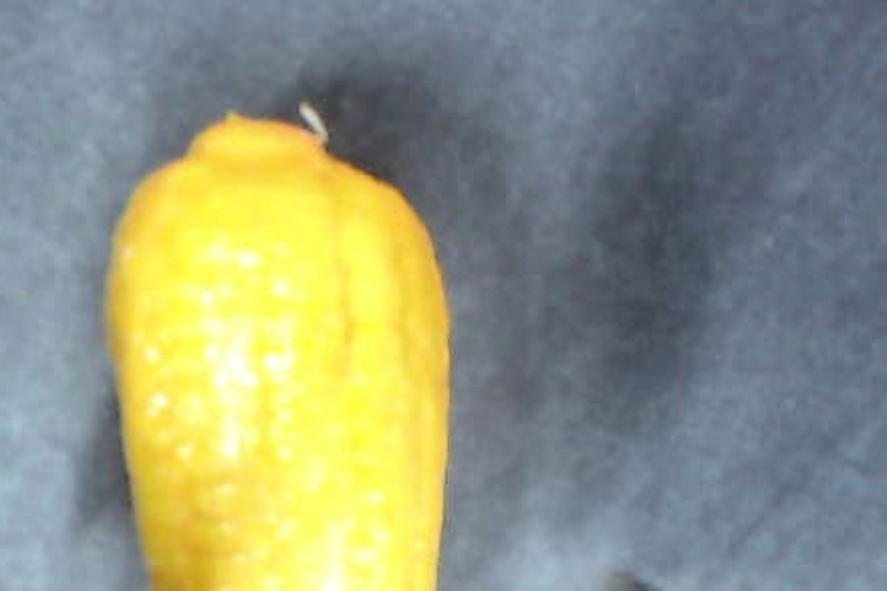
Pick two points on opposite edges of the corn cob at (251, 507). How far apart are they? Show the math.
Real size ≈ 3.9 cm
Opposite edges: (136, 512), (444, 499)
Size in the image = √((444 − 136)² + (512 − 499)²) = 308 px
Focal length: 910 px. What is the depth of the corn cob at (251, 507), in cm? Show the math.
Depth = focal length × real size ÷ size in the image = 910 × 3.9 ÷ 308 = 11.5 cm
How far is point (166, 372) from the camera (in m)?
0.105
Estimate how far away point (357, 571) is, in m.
0.109
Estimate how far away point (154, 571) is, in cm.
11.5
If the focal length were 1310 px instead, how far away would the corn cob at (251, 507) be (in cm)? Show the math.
Depth = focal length × real size ÷ size in the image = 1310 × 3.9 ÷ 308 = 16.6 cm
